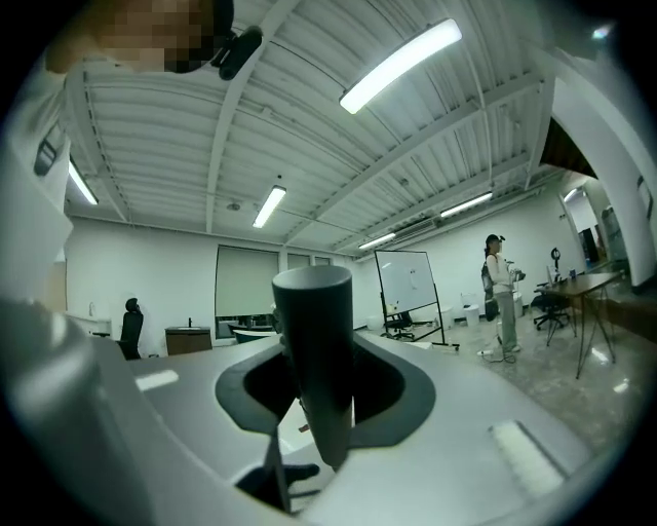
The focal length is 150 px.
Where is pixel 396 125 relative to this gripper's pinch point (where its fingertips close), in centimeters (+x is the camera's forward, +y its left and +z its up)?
(132.5, -82.0, 163.4)

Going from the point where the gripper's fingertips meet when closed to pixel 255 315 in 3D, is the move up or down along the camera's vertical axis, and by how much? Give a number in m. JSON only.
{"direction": "down", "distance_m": 1.326}

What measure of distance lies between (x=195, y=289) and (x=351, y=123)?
3.992m

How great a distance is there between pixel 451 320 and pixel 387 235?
9.022 feet

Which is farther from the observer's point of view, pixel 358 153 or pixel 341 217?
pixel 341 217

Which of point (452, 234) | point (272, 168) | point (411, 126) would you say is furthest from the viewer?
point (452, 234)

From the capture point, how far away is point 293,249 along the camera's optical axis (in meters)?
4.496

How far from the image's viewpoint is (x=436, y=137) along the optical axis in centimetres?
134.0

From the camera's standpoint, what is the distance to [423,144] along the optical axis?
1.463m

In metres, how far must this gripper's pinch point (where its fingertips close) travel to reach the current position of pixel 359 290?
5.560

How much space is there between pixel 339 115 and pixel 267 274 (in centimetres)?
364.8

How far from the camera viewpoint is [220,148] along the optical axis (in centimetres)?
129.4

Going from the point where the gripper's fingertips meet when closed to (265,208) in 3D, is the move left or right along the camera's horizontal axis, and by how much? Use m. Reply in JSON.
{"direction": "left", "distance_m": 0.964}

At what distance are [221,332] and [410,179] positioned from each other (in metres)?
4.878

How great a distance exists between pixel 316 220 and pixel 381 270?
66.62 inches

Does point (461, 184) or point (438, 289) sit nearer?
point (461, 184)

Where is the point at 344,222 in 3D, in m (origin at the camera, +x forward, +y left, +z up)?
(3.674, -0.383, 0.872)

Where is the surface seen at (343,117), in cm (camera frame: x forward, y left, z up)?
(134.3, -16.2, 152.9)

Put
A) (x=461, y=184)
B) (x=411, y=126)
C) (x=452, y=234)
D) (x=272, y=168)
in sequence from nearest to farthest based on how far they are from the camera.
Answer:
(x=411, y=126), (x=272, y=168), (x=461, y=184), (x=452, y=234)

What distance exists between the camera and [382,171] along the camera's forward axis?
192.5 cm

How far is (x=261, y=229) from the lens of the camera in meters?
3.512

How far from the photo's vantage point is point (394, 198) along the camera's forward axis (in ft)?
9.487

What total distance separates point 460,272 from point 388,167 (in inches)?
140.85

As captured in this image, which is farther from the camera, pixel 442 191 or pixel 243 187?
pixel 442 191

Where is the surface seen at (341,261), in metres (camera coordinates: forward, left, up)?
(5.454, -0.453, -0.099)

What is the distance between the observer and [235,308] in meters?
3.186

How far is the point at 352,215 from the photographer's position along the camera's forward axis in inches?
133.29
